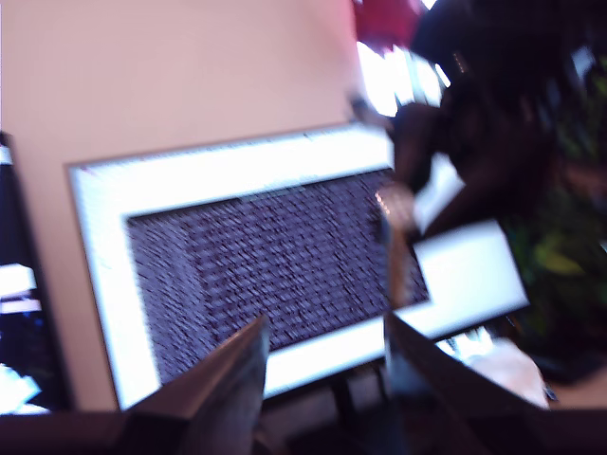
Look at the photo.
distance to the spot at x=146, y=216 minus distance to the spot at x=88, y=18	-162 mm.
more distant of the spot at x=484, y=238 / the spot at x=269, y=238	The spot at x=484, y=238.
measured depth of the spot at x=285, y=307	524 mm.
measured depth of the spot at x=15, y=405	466 mm.
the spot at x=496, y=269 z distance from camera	625 mm.
